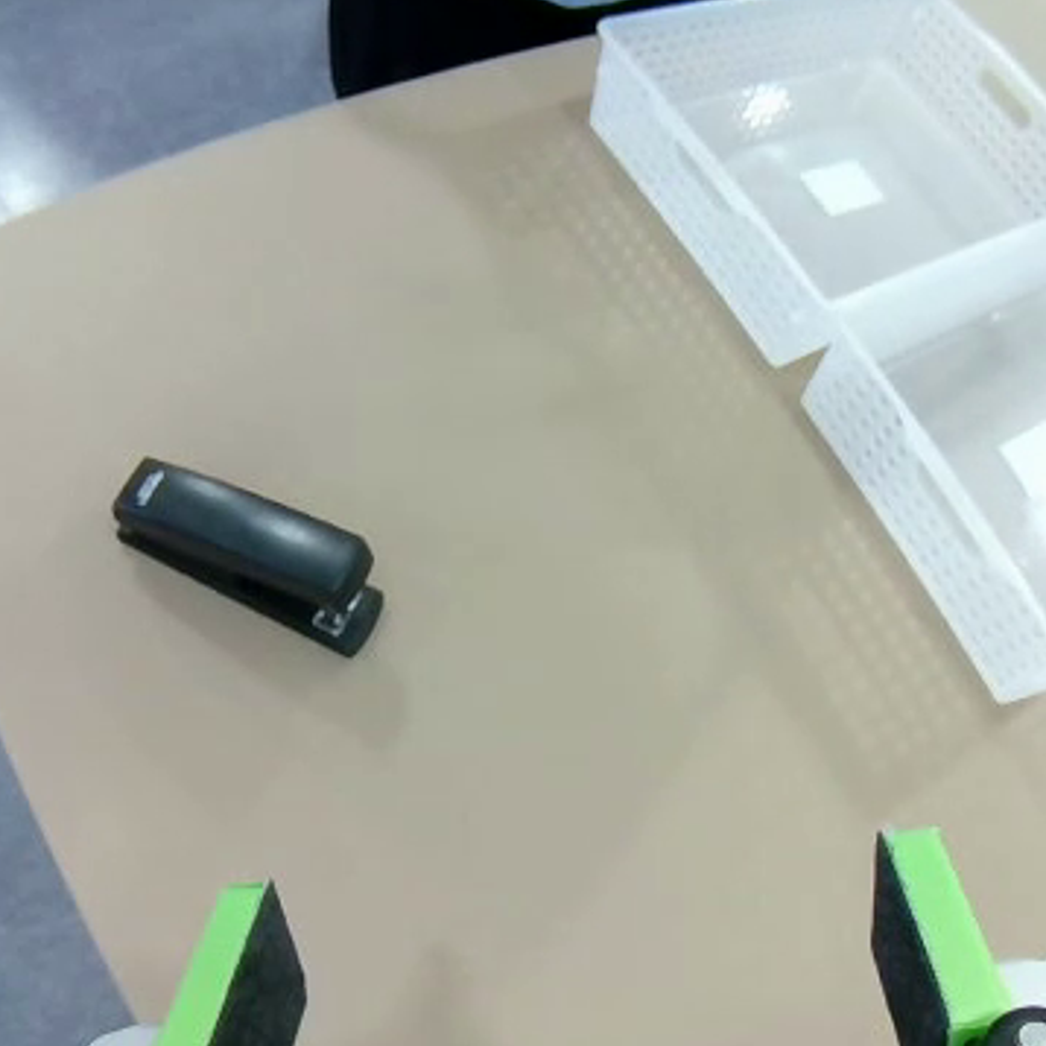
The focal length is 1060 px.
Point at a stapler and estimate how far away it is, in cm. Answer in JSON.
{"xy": [249, 553], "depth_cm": 40.6}
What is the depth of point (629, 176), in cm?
58.3
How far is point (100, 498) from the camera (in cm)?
46.1
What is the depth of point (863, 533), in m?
0.523
